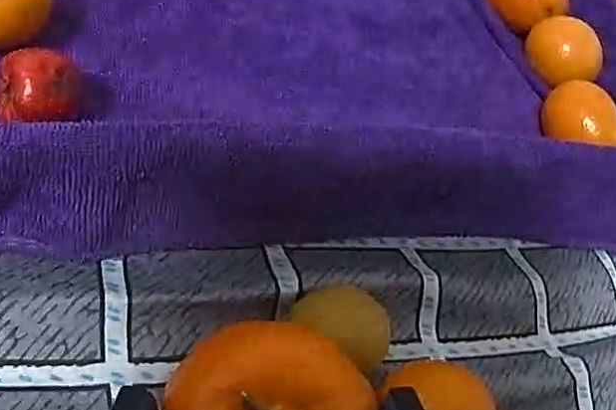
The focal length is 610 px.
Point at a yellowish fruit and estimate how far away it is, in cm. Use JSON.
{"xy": [345, 313], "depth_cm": 14.0}
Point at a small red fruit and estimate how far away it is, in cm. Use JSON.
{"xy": [35, 80], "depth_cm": 13.9}
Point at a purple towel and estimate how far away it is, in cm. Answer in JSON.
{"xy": [289, 44], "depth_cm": 20.5}
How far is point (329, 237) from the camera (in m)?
0.164
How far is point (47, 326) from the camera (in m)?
0.131
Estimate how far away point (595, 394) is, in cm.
16.2
